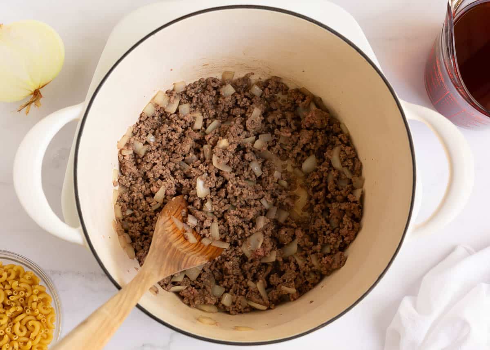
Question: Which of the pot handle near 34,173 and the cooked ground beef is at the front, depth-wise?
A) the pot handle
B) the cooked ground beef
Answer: A) the pot handle

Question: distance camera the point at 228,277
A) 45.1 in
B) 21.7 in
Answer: B) 21.7 in

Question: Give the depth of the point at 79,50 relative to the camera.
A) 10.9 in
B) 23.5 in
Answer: B) 23.5 in

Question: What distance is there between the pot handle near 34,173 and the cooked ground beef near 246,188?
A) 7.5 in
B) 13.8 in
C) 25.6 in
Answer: A) 7.5 in

